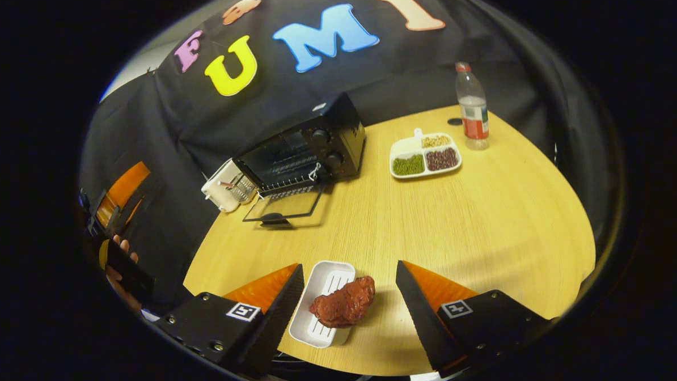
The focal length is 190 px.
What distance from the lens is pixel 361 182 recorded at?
406 millimetres

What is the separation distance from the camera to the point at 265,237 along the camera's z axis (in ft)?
1.364

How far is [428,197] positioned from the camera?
284 mm

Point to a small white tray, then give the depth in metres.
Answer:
(313, 324), 0.191 metres

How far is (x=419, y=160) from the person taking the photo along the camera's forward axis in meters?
0.342

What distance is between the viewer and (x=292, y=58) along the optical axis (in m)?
0.484

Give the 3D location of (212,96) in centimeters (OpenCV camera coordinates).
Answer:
(-62.1, -51.2, 61.3)

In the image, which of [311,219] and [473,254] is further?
[311,219]

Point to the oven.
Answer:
(309, 149)

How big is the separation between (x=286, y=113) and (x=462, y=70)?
643 mm

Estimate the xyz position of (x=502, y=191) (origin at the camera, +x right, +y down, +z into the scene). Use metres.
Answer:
(0.263, 0.002, 0.206)

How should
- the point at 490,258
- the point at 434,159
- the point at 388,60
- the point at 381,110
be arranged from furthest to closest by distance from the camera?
1. the point at 381,110
2. the point at 388,60
3. the point at 434,159
4. the point at 490,258

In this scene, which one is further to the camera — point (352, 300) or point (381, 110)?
point (381, 110)

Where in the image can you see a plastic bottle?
[472,107]

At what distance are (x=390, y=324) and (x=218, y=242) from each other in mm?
613

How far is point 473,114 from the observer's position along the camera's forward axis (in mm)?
231

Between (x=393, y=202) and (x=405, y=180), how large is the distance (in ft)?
0.209

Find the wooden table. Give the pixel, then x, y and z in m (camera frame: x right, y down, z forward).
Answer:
(465, 226), at (0.179, 0.059, 0.209)

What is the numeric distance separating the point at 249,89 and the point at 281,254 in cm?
72.4

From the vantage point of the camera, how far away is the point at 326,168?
0.418 metres

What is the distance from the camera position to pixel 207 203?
1086mm
